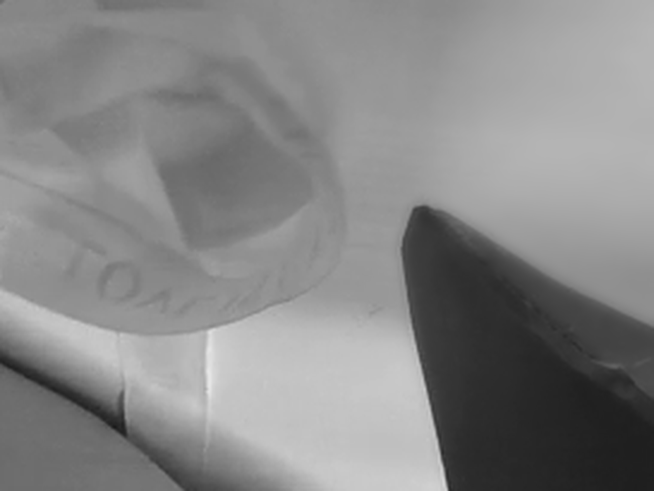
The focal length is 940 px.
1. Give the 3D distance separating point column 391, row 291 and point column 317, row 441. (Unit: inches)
roughly 3.3 inches
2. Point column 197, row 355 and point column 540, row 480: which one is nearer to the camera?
point column 540, row 480
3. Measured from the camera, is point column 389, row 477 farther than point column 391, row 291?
yes
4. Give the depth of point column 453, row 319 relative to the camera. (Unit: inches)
roughly 5.1 inches
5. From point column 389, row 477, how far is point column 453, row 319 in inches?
roughly 6.5 inches
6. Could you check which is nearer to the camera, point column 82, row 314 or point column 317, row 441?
point column 82, row 314
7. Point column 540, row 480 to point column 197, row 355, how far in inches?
roughly 5.9 inches
